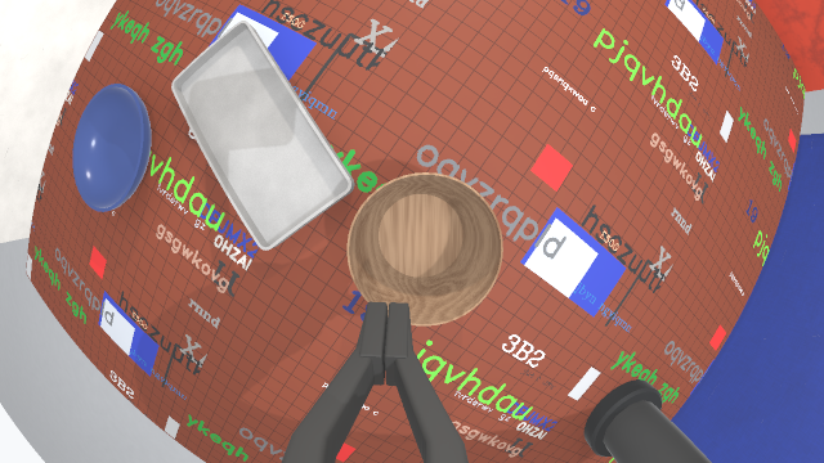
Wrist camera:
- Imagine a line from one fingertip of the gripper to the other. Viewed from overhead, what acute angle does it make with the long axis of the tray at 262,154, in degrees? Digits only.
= 55
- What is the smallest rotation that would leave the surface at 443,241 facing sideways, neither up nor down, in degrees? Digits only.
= 90
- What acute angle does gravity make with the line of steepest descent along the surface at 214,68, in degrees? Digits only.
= 90
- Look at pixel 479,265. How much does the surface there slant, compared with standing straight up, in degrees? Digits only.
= 10
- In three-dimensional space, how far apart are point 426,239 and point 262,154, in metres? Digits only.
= 0.135
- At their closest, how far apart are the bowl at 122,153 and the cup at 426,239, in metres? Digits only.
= 0.183
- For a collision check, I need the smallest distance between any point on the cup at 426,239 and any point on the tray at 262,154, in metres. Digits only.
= 0.023
